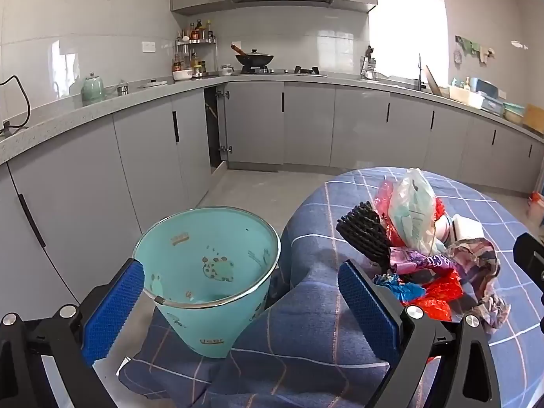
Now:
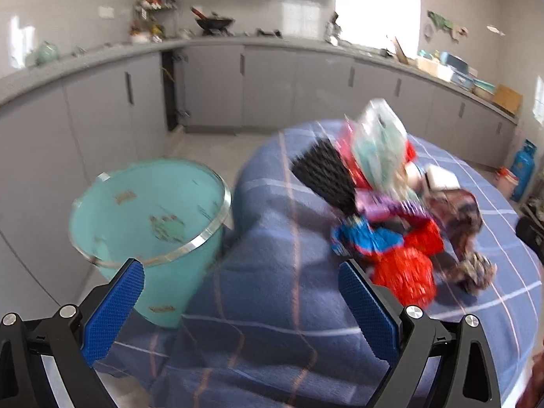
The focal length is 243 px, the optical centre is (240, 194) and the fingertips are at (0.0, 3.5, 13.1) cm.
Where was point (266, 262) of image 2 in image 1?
[312, 307]
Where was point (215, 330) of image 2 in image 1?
[260, 362]
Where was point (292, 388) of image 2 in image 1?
out of view
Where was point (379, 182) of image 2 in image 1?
[411, 238]
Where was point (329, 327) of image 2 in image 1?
[362, 362]
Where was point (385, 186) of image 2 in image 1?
[415, 242]
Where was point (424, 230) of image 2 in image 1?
[446, 278]
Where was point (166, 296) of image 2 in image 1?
[217, 331]
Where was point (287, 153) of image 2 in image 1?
[332, 205]
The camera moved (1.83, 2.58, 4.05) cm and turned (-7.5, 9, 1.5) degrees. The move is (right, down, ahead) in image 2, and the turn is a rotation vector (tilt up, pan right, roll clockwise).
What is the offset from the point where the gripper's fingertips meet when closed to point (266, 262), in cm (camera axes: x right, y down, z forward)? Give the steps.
In image 1: (312, 307)
Lens distortion: too large to triangulate
Depth ~ 20.7 cm
Right of the camera = (x - centre x) * depth / focal length = (266 - 240) * 20.7 / 243 = 2.2 cm
Down from the camera = (y - centre y) * depth / focal length = (262 - 194) * 20.7 / 243 = 5.8 cm
From the fingertips = (right, down, depth) - fingertips = (2.2, 5.8, 20.7) - (0.0, 3.5, 13.1) = (2.2, 2.3, 7.6) cm
Between the fingers? no
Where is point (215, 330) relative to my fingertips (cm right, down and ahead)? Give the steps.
In image 1: (260, 362)
Lens distortion: too large to triangulate
Depth ~ 24.9 cm
Right of the camera ~ -2.9 cm
Down from the camera ~ 15.8 cm
From the fingertips = (right, down, depth) - fingertips = (-2.9, 15.8, 24.9) - (0.0, 3.5, 13.1) = (-2.9, 12.3, 11.8) cm
Between the fingers? no
